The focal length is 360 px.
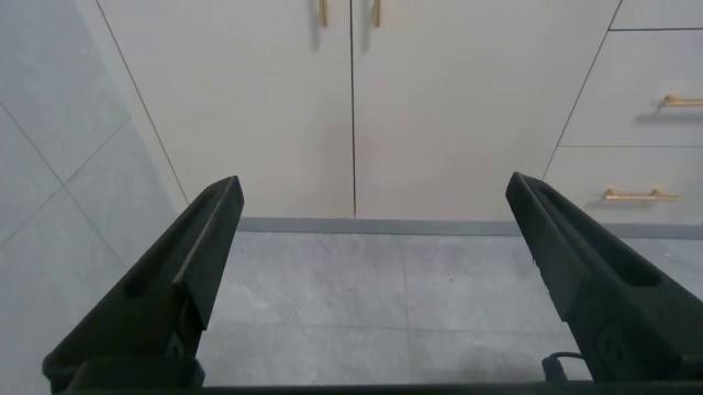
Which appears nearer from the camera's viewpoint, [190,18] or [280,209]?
[190,18]

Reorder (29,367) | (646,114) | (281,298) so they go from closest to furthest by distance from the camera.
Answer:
(29,367) < (646,114) < (281,298)

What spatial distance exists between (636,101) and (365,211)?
603mm

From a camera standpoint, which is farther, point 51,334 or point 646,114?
point 646,114

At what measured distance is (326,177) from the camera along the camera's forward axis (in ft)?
2.720

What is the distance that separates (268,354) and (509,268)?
643 mm

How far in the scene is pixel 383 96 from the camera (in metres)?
0.677

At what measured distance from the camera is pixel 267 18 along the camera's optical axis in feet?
1.913

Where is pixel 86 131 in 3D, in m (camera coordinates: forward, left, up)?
(0.598, 0.445, 0.121)

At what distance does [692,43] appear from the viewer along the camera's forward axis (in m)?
0.599

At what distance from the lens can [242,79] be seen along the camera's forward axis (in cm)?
66.2

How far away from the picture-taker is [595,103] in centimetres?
67.4

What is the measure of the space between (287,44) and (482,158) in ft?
1.524

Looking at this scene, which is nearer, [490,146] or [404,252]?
[490,146]

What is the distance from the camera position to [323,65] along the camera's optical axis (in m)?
0.639

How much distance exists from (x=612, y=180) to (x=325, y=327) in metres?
0.750

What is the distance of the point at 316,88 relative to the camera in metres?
0.670

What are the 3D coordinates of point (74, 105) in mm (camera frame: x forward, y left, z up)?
(570, 445, 156)

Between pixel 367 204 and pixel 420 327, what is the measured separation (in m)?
0.319

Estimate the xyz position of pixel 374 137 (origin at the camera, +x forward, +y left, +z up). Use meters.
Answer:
(0.745, -0.051, 0.135)

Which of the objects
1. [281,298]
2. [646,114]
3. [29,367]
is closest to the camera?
[29,367]

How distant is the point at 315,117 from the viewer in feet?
2.351

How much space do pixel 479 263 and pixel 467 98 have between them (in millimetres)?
472
